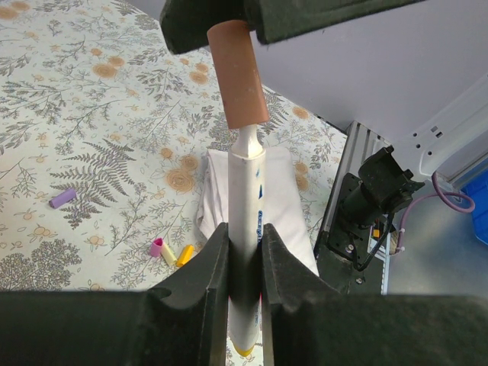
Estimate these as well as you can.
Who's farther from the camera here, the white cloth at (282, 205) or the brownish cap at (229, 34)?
The white cloth.
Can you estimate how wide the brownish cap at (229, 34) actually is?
12 mm.
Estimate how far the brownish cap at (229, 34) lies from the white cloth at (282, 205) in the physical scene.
427 mm.
